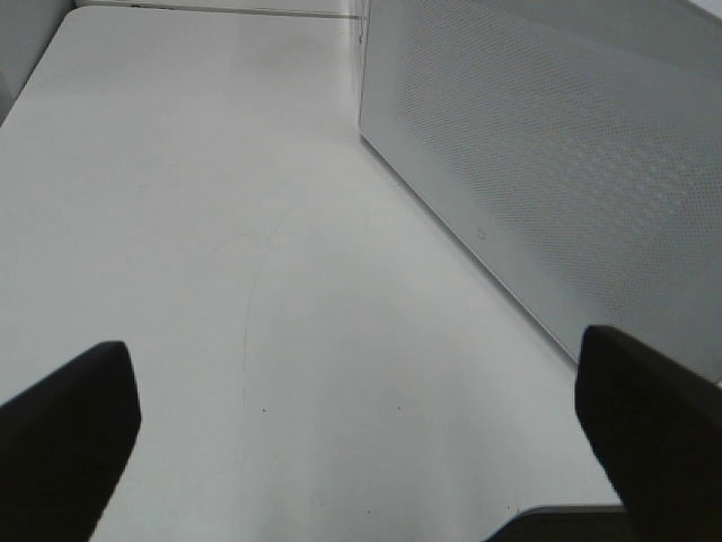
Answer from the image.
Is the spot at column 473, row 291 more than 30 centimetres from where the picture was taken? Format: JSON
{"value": true}
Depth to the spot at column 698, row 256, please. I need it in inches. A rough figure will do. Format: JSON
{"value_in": 11}
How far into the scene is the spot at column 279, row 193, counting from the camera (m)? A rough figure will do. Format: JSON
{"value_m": 0.51}
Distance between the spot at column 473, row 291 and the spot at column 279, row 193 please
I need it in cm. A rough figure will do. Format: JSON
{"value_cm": 19}
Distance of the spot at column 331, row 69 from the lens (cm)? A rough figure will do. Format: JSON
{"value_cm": 64}
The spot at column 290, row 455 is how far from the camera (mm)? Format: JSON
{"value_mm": 355}
